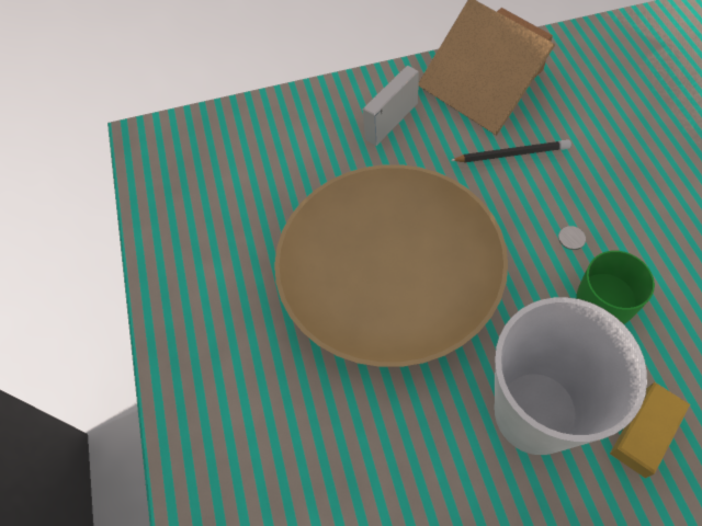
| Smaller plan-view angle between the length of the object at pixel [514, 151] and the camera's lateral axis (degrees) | 7° |
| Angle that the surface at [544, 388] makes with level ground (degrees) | 0° |
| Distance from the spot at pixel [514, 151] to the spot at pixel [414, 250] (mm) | 121 mm |
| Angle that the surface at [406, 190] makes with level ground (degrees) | 41° |
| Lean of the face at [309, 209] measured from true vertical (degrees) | 38° |
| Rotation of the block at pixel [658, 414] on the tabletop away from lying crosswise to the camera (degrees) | 50° |
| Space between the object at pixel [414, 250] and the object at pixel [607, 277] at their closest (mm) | 51 mm |
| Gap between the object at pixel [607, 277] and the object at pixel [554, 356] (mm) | 45 mm |
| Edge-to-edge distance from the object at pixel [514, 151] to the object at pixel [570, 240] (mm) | 71 mm |
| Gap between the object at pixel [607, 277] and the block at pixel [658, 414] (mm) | 44 mm |
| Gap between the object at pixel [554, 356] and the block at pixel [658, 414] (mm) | 20 mm |
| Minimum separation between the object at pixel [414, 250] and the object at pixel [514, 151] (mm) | 42 mm |
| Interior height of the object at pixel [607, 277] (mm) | 29 mm |
